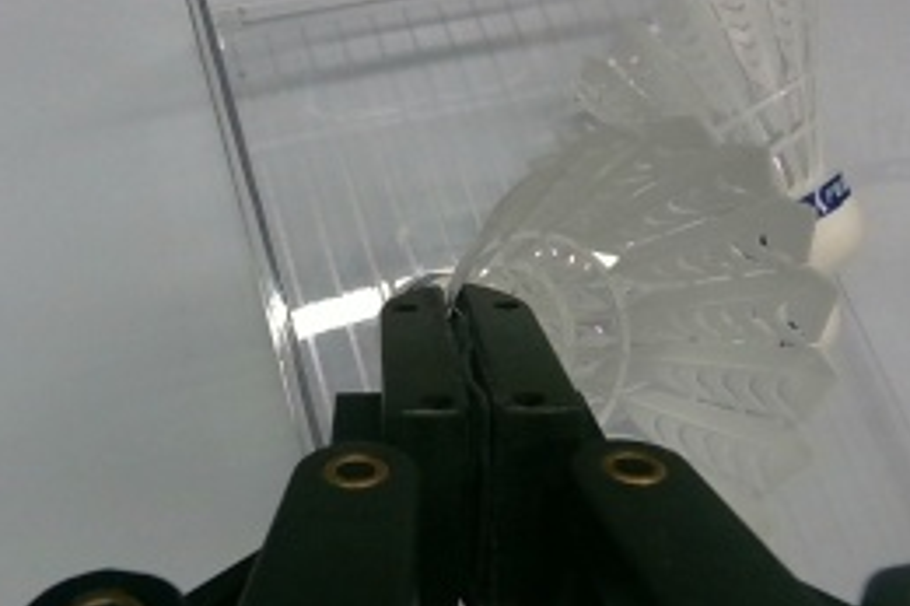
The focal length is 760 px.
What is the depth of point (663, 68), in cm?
17.3
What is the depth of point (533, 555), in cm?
8.8
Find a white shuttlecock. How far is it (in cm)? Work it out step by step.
Location: (645, 239)
Endpoints: (553, 156), (810, 414)
Size in the image = √((810 - 553)² + (414 - 156)²) = 364 px
Actual size ≈ 7.2 cm
Distance = focal length · actual size / size in the image = 760 · 7.2 / 364 = 15.0 cm
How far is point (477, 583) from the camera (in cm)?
9.1
